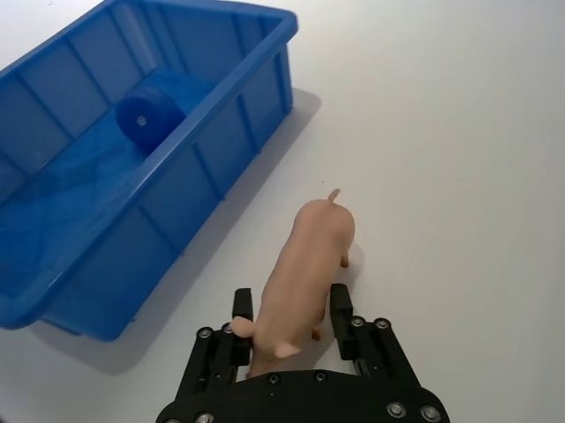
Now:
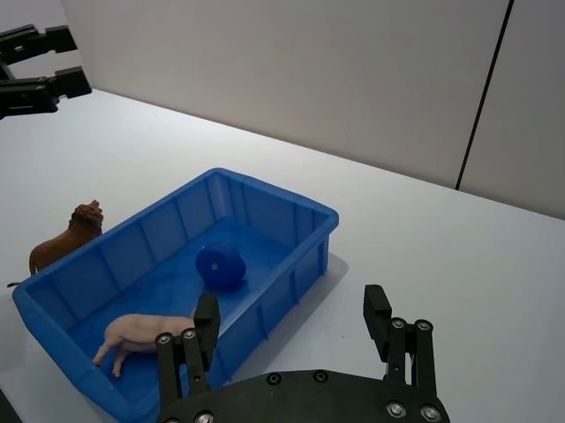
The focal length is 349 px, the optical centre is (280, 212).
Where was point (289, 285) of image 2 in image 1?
[240, 122]
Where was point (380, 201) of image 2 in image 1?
[354, 19]
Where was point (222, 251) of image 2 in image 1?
[145, 98]
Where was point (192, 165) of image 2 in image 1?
hidden
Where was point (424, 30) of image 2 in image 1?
out of view
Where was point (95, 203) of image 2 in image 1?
out of view
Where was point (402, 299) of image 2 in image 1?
[393, 126]
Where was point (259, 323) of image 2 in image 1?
[207, 177]
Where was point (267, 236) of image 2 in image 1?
[213, 82]
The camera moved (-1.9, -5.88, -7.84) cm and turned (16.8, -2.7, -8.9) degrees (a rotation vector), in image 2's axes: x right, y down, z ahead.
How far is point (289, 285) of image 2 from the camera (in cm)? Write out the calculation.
Match in image 1: (240, 122)
Lens distortion: small
With the camera's turn undone = (240, 122) rotated by (-16.8, 2.7, 8.9) degrees = (264, 222)
Disparity in y = 222 - 285 = -63 px
Pixels from centre = 222 - 212 = 10 px
Depth = (focal length × move down - pixels from centre × move ahead) / disparity = (349 × (-5.88) - 10 × (-7.84)) / (-63) = (-2052.12 - (-78.4)) / (-63) = -1973.72 / (-63) = 31.3 cm
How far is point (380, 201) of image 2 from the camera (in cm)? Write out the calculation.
Match in image 1: (354, 19)
Lens distortion: small
With the camera's turn undone = (354, 19) rotated by (-16.8, 2.7, 8.9) degrees = (382, 148)
Disparity in y = 148 - 201 = -53 px
Pixels from centre = 148 - 212 = -64 px
Depth = (focal length × move down - pixels from centre × move ahead) / disparity = (349 × (-5.88) - (-64) × (-7.84)) / (-53) = (-2052.12 - 501.76) / (-53) = -2553.88 / (-53) = 48.2 cm
